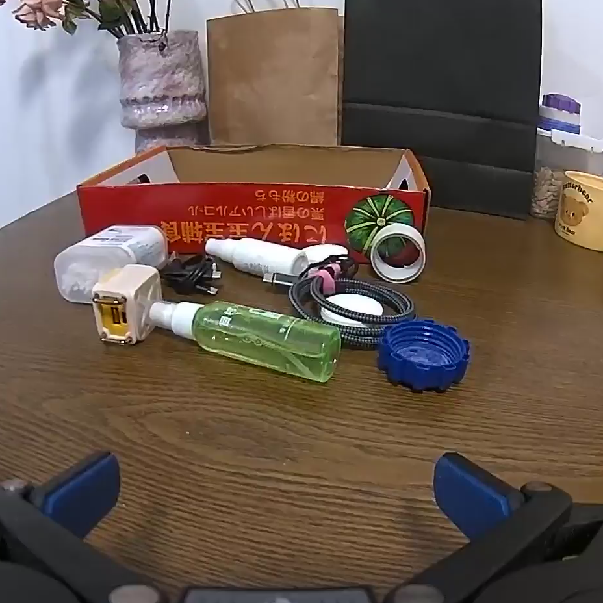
After rotating the image a quarter turn to the right, would the green spray bottle at (261,337) sit below or above the white-lidded jar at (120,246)?

below

Turn the picture a full 360 degrees. Is the white-lidded jar now to the left or right of the tape roll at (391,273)?

left

After a quarter turn clockwise of the image, which of the green spray bottle at (261,337) or the white-lidded jar lies closer to the left edge?

the green spray bottle

Is it untrue that the green spray bottle at (261,337) is not left of the tape roll?

yes

